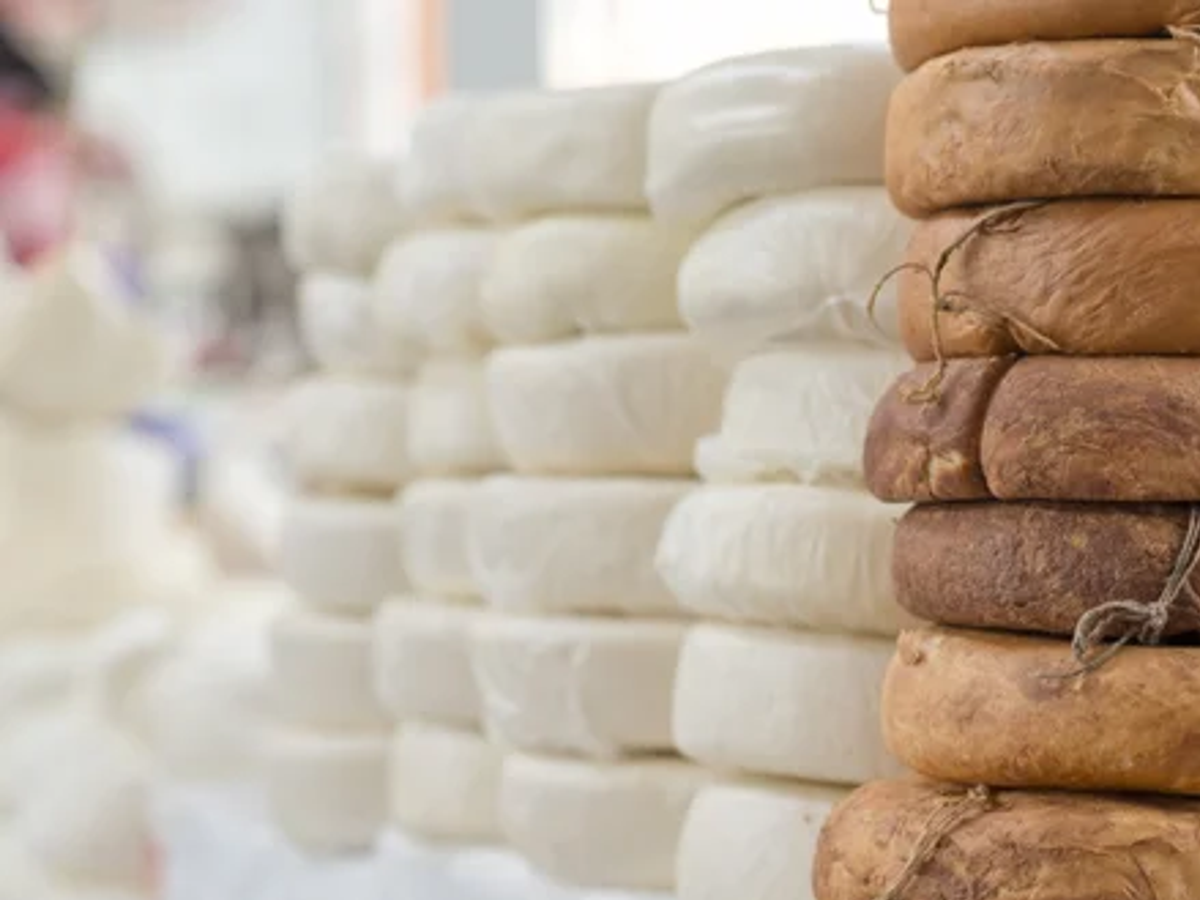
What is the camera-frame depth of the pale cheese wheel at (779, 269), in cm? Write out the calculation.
Edges: (683, 259), (904, 259)
Actual size parallel to the image plane ≈ 7.9 cm
Apparent size = 904 - 683 = 221 px
Focal length ≈ 3840 px
Depth = focal length × actual size / apparent size = 3840 × 7.9 / 221 = 137.3 cm
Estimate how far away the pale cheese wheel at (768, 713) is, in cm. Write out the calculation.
Edges: (672, 694), (880, 716)
Actual size parallel to the image plane ≈ 7.4 cm
Apparent size = √((880 - 672)² + (716 - 694)²) = 209 px
Depth = focal length × actual size / apparent size = 3840 × 7.4 / 209 = 136.0 cm
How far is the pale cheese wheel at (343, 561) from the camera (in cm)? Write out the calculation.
Edges: (279, 553), (401, 553)
Actual size parallel to the image plane ≈ 5.7 cm
Apparent size = 401 - 279 = 122 px
Depth = focal length × actual size / apparent size = 3840 × 5.7 / 122 = 179.4 cm
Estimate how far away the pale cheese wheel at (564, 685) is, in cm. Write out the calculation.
Edges: (471, 665), (674, 673)
Actual size parallel to the image plane ≈ 8.1 cm
Apparent size = √((674 - 471)² + (673 - 665)²) = 203 px
Depth = focal length × actual size / apparent size = 3840 × 8.1 / 203 = 153.2 cm
